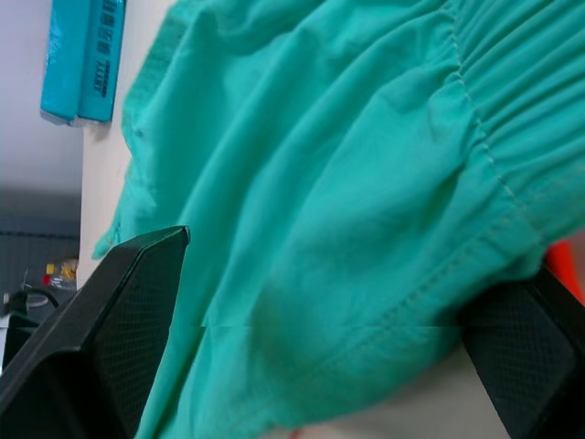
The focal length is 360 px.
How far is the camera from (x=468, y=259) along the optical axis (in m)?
0.07

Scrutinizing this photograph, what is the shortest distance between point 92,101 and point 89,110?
14 mm

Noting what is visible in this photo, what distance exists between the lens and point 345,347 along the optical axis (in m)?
0.08

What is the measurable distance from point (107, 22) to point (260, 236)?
23.78 inches

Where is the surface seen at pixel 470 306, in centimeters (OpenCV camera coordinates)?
(3.6, 1.8, 7.2)

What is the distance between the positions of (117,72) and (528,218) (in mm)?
646

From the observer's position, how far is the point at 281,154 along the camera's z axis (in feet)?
0.40

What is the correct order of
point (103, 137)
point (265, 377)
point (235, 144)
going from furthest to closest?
point (103, 137) > point (235, 144) > point (265, 377)

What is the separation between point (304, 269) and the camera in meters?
0.10

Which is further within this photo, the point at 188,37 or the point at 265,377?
the point at 188,37

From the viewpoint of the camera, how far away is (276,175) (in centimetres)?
12.2

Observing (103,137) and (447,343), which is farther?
(103,137)

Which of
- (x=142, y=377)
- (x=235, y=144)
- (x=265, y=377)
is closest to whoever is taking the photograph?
(x=142, y=377)

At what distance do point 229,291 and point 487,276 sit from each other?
0.306 ft

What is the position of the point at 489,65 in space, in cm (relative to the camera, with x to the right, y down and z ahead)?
(3.7, -2.8, 6.6)

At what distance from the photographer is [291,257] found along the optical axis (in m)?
0.10

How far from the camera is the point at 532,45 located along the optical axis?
0.06 meters

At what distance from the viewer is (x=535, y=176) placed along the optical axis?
0.06 meters

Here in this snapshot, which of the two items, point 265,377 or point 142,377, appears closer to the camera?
point 142,377

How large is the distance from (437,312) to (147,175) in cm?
15.0

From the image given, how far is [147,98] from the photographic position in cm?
18.7

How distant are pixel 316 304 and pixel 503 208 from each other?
4.8 cm

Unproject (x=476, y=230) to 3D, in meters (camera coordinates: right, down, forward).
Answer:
(0.034, 0.003, 0.065)
